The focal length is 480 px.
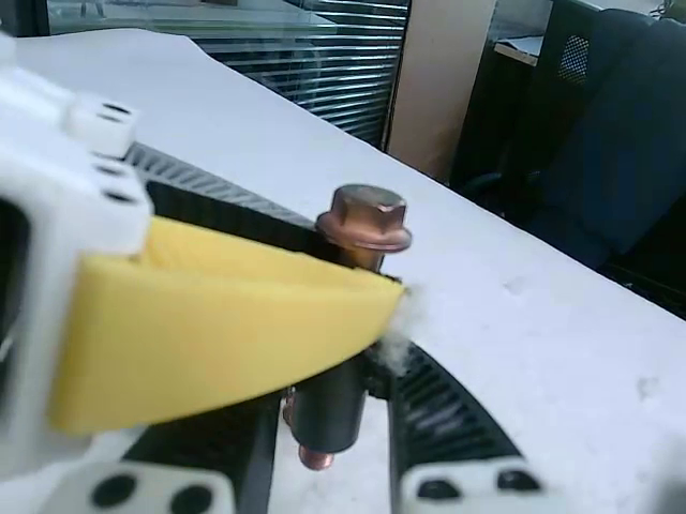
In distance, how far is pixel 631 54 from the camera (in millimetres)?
444

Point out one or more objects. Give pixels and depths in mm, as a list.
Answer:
- dark sleeve (330,402): 120 mm

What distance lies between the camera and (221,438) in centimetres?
8.5

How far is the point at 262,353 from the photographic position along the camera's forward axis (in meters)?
0.075

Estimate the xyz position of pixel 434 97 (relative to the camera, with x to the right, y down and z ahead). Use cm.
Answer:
(18.5, -36.1, 109.7)

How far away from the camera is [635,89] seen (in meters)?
0.435

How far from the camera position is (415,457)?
0.082 meters

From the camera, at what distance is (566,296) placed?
1.273 feet

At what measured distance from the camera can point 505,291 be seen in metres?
0.373

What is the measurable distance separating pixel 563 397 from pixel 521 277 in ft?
0.392

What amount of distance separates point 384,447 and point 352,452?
0.017 m

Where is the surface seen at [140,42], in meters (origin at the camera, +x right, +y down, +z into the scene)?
(-0.274, -0.279, 0.629)

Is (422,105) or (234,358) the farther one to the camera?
(422,105)

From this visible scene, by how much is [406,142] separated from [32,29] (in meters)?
0.736

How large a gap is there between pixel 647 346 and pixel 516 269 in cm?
10.9

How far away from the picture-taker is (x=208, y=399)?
0.071 m

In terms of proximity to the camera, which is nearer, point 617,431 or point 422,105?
point 617,431

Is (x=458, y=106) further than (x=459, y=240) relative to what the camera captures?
Yes
